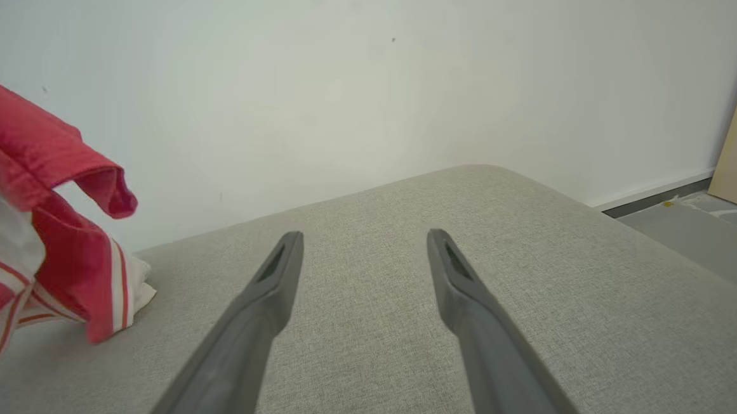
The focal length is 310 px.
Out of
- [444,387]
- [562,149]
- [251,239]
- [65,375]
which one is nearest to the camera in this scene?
[444,387]

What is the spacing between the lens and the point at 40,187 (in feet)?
0.616

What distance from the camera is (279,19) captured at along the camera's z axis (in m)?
0.525

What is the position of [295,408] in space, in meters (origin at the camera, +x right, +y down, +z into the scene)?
(-0.046, 0.127, 0.185)

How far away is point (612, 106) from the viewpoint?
68.9cm

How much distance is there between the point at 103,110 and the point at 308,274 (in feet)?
1.621

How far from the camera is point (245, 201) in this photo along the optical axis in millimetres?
620

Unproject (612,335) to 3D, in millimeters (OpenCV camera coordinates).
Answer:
(165, 86, 194)

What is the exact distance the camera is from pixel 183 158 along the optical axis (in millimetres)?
571

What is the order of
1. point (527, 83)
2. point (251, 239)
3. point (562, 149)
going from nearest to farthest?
point (251, 239) → point (527, 83) → point (562, 149)

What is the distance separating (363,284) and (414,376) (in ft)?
0.316

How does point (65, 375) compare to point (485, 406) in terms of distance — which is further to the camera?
point (65, 375)

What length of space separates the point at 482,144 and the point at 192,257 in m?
0.578

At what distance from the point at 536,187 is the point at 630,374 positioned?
0.276 m

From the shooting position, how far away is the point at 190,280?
0.326 meters

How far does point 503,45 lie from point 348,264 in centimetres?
54.4

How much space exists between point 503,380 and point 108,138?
0.687 m

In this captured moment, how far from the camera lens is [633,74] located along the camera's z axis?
669 millimetres

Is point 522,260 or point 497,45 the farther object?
point 497,45

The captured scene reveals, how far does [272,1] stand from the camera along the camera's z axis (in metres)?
0.514

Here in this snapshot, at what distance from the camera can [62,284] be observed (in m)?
0.244

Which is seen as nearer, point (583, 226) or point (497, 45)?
point (583, 226)

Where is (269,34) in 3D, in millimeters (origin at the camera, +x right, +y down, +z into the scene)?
(-161, -282, 530)
